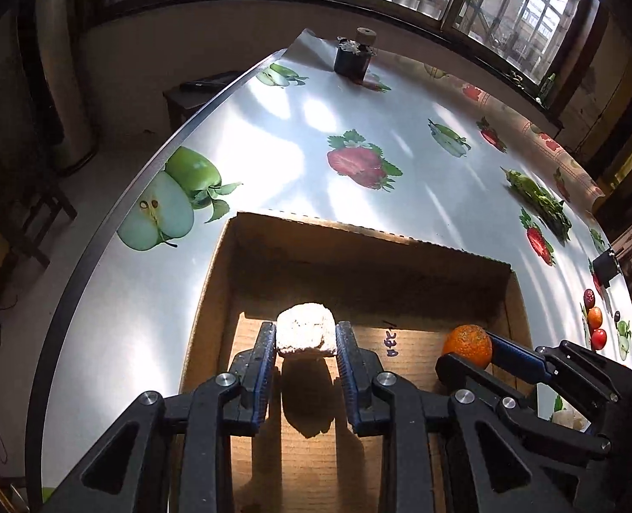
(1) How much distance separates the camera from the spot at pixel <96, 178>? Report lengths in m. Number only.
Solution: 1.024
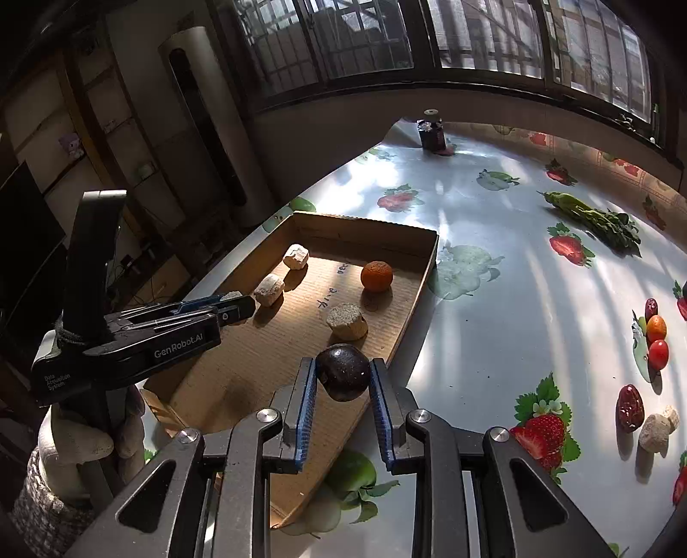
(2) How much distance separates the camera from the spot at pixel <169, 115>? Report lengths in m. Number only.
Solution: 1.170
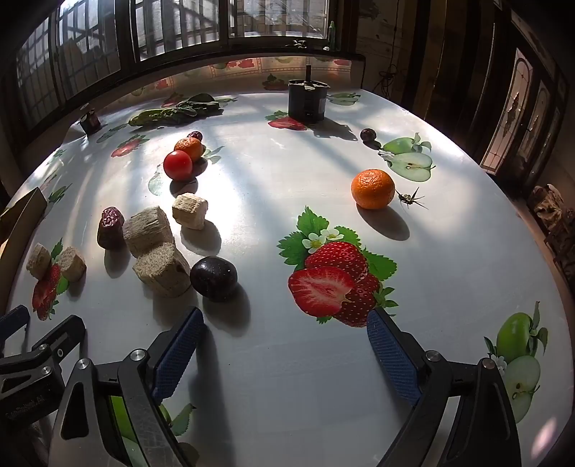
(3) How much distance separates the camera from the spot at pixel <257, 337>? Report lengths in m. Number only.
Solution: 0.110
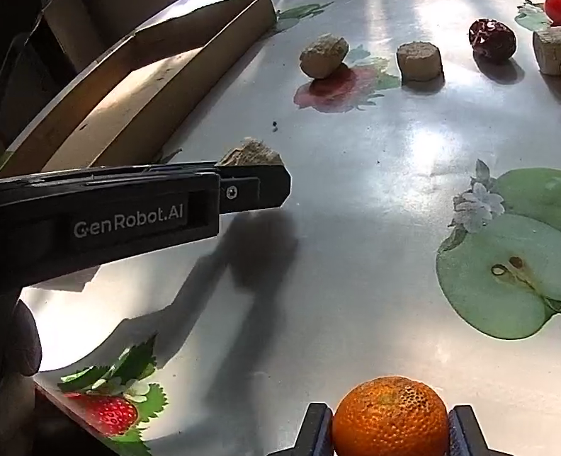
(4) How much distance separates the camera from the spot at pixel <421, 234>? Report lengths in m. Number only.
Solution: 0.169
